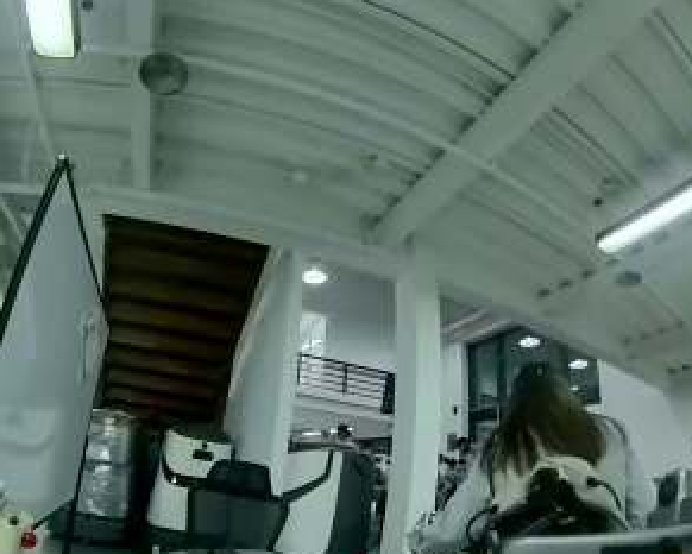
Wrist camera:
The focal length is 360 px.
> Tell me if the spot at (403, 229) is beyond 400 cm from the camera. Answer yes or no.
no
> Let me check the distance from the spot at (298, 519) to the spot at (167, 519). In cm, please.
92 cm
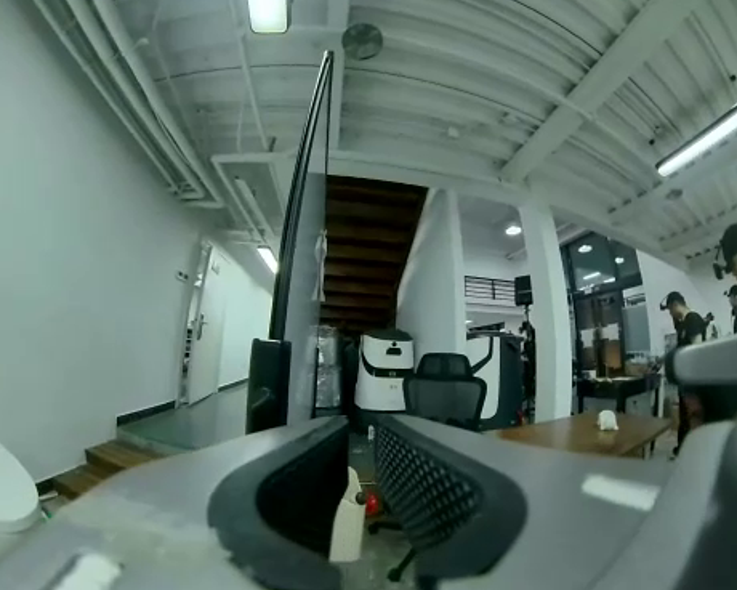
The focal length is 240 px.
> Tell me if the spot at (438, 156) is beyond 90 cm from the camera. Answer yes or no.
yes
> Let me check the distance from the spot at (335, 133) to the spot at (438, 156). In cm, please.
89 cm
